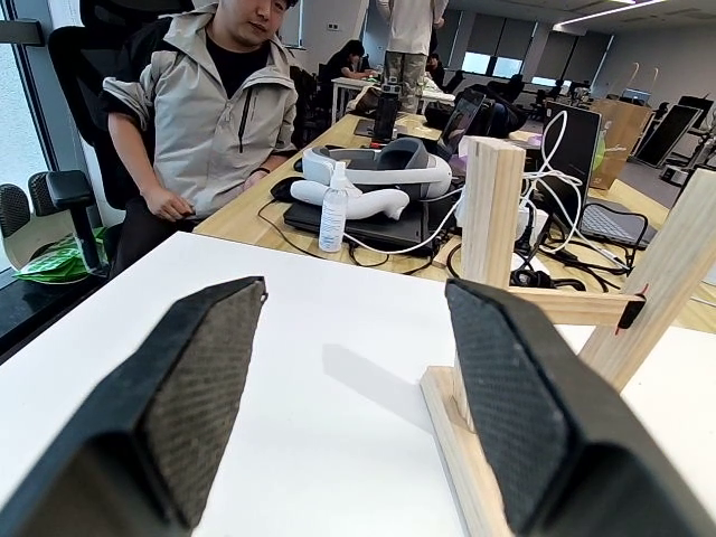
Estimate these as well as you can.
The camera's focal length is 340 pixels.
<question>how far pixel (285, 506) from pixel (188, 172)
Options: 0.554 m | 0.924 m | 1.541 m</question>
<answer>0.924 m</answer>
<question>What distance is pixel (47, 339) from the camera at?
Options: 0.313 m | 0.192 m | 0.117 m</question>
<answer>0.313 m</answer>
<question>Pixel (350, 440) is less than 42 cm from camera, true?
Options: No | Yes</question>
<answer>Yes</answer>
